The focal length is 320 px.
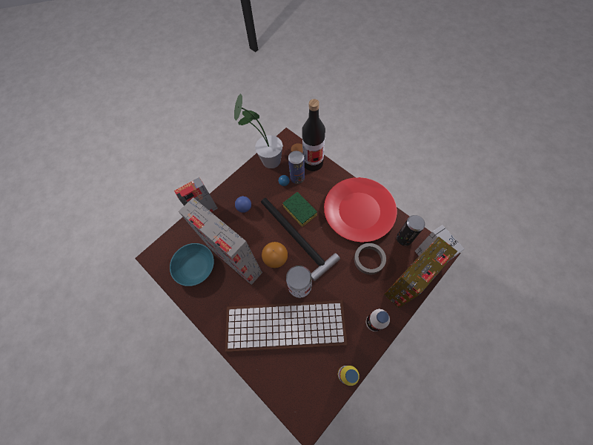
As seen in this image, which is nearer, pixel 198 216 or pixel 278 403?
pixel 198 216

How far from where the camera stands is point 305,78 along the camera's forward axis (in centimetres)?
255.6

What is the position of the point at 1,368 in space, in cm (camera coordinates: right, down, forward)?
(-162.2, 80.4, 175.4)

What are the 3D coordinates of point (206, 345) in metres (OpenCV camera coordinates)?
(-0.496, 0.680, 1.761)

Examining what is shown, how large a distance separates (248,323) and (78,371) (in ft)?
4.559

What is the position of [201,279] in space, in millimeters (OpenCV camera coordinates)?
(-302, 181, 1022)

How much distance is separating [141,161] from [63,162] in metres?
0.576

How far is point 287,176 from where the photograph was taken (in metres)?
1.145

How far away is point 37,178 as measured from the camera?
7.430ft

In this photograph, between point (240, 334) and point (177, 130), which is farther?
point (177, 130)

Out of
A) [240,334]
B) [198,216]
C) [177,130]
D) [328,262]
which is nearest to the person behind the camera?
[198,216]

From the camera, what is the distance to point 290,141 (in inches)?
49.23

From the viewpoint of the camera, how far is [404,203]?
2.069 m

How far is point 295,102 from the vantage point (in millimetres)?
2458

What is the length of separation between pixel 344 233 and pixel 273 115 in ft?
5.341

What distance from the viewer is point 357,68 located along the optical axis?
2.581 m

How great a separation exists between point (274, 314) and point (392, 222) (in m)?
0.490

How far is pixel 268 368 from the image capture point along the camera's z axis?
0.922m

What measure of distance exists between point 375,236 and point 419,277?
27.4 centimetres

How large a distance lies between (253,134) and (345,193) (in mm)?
1414

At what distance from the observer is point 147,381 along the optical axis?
5.576ft

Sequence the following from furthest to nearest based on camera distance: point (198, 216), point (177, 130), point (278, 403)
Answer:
point (177, 130), point (278, 403), point (198, 216)

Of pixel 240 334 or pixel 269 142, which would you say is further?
pixel 269 142
